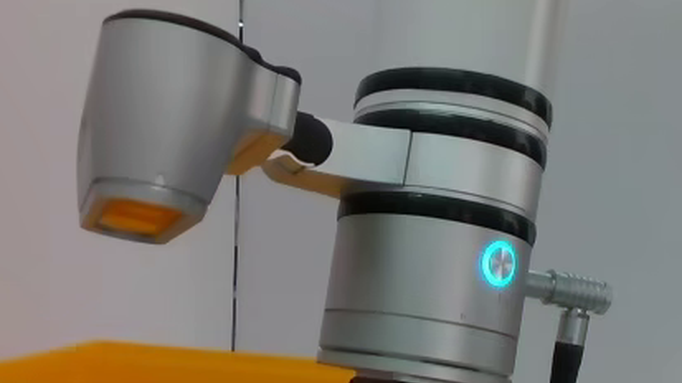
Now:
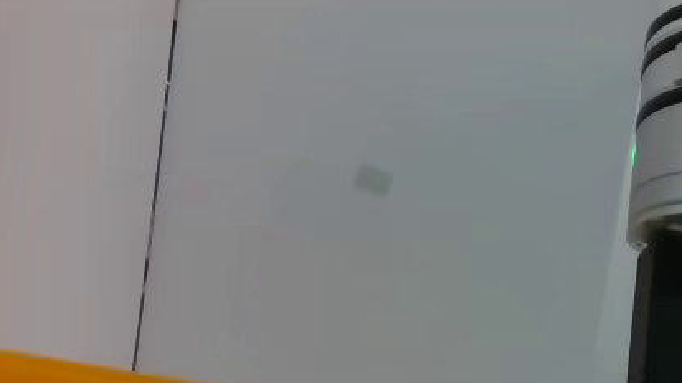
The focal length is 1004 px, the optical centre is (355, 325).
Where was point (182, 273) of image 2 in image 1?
[272, 257]
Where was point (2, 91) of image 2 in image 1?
[78, 85]
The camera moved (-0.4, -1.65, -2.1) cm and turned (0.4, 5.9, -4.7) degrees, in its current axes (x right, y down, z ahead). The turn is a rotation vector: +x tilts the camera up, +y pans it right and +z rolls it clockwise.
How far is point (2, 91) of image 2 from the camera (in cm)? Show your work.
In image 1: (78, 85)
Lens distortion: small
Corrected for the turn = (78, 85) rotated by (-0.4, -5.9, 4.7) degrees = (-15, 58)
Disparity in y = 58 - 91 = -33 px
Pixels from centre = 58 - 325 = -267 px
Depth = (focal length * move down - pixels from centre * move ahead) / disparity = (1004 * (-1.65) - (-267) * (-2.1)) / (-33) = (-1656.6 - 560.7) / (-33) = -2217.3 / (-33) = 67.2 cm
